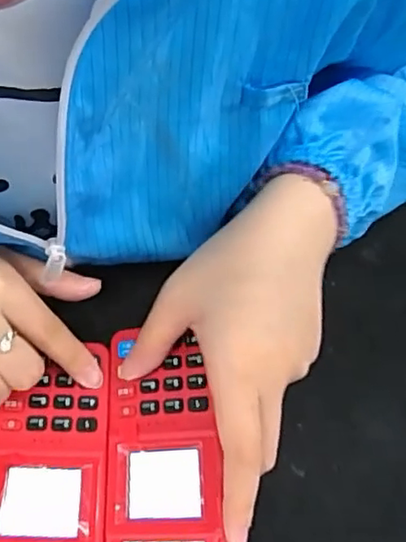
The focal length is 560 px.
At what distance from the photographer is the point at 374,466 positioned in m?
0.338

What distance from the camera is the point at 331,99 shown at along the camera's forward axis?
0.317 meters

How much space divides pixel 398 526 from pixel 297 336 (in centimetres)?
11.3

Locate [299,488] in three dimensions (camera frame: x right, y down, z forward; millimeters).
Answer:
(49, 113, 332)

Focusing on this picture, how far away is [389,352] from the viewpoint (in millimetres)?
363

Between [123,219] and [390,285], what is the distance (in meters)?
0.181

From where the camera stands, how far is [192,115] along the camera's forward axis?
27.5cm

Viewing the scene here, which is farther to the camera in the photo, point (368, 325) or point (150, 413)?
point (368, 325)

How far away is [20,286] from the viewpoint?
0.285 meters

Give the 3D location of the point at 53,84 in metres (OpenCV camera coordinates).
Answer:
(-0.064, -0.080, 0.229)

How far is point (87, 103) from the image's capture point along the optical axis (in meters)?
0.221

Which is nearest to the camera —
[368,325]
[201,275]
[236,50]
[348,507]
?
[236,50]

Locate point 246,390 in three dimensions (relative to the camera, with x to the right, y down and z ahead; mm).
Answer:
(18, 53, 275)

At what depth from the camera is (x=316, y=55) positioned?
26.3 centimetres

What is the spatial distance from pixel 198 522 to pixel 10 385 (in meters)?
0.108

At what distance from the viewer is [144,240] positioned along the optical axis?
0.322m

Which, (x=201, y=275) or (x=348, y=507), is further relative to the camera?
(x=348, y=507)

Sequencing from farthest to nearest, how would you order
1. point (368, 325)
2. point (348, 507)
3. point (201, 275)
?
point (368, 325)
point (348, 507)
point (201, 275)

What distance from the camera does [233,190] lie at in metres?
0.320

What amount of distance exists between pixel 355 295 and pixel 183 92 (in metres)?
0.182

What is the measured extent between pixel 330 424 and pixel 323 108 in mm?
177

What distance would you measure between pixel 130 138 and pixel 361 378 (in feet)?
0.647

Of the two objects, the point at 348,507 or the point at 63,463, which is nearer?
the point at 63,463
